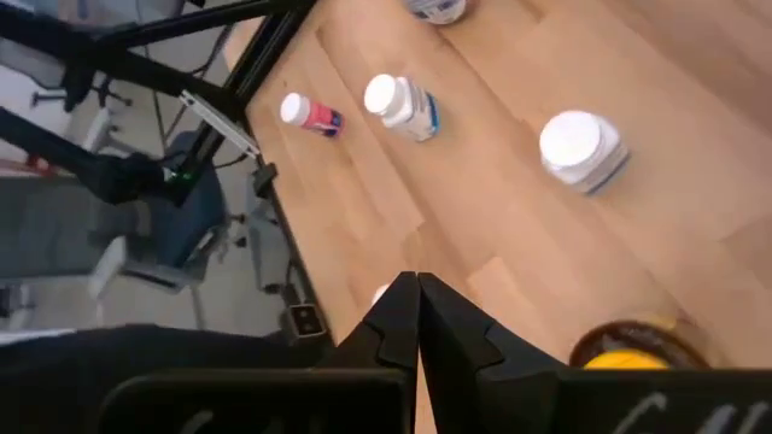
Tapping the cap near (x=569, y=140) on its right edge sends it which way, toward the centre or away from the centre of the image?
toward the centre
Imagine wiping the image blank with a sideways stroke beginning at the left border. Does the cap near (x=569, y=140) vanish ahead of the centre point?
no
